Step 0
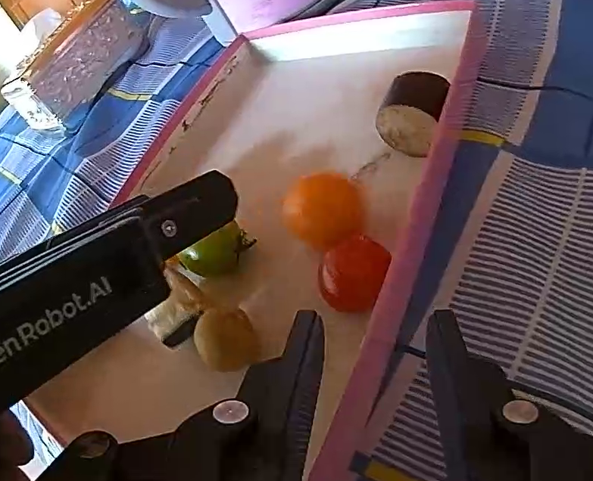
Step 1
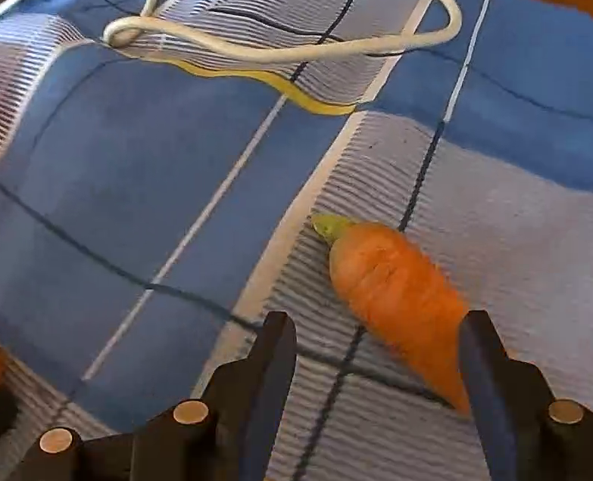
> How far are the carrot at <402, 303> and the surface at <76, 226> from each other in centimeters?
I'd say 13.2 centimeters.
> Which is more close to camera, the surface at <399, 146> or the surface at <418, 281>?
The closer one is the surface at <418, 281>.
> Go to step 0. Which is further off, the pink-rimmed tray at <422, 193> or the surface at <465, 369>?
the pink-rimmed tray at <422, 193>
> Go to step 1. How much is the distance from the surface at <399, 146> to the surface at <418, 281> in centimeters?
approx 7.4 centimeters
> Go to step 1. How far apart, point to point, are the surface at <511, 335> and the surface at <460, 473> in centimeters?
Around 5.0 centimeters.
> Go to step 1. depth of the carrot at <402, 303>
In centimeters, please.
The depth is 13.2 centimeters.
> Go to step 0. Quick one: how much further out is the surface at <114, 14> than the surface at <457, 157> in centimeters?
It's 28.2 centimeters deeper.
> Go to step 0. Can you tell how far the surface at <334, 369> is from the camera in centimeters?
I'd estimate 17.7 centimeters.
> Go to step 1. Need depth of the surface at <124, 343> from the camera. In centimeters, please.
Around 15.2 centimeters.
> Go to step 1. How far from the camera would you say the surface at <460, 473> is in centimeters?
The camera is 12.0 centimeters from the surface at <460, 473>.
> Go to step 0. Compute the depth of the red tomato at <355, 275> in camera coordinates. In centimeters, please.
Roughly 17.4 centimeters.
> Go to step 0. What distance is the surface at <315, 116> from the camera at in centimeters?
It's 27.4 centimeters away.
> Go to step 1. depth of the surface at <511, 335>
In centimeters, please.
About 14.2 centimeters from the camera.
